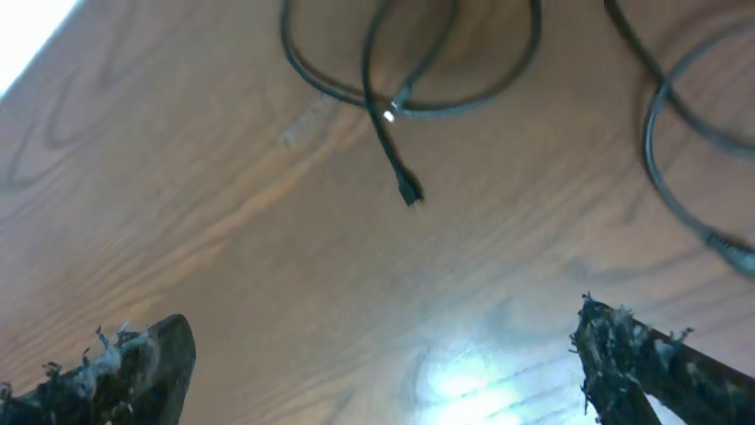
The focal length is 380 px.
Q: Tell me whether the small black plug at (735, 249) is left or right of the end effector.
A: right
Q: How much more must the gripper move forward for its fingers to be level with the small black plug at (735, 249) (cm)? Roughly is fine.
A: ~15 cm
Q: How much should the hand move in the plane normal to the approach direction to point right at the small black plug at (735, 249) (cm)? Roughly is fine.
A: right by 24 cm, down by 6 cm
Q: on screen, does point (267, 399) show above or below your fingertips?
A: below
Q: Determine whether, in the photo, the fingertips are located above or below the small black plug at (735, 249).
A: below
